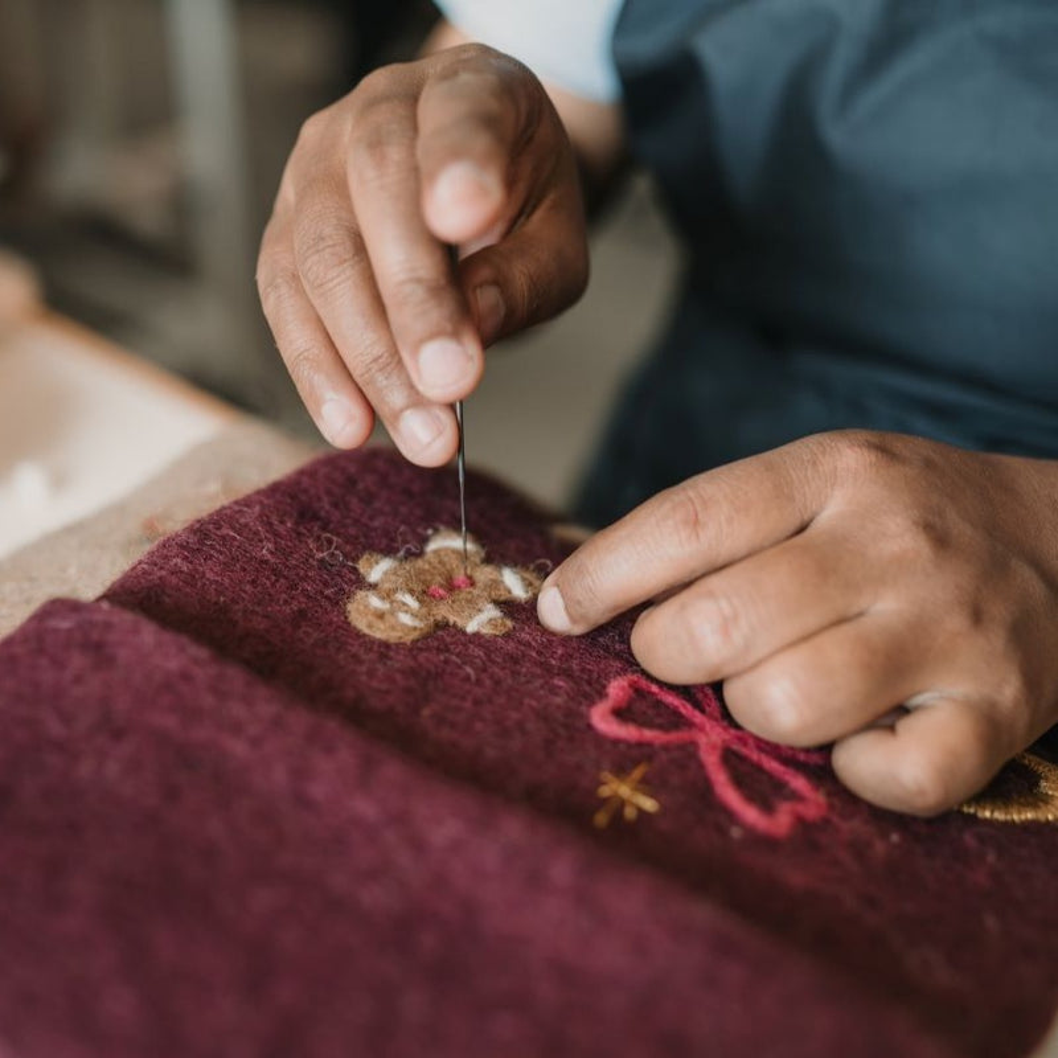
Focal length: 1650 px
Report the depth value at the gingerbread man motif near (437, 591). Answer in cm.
It's 37.5 cm away.

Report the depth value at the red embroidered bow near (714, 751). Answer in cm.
It's 34.4 cm away.

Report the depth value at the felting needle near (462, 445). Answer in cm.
It's 37.6 cm away.

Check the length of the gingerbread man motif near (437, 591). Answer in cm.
Probably 4.4 cm.

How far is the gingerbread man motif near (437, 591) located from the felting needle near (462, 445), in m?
Close to 0.034 m.

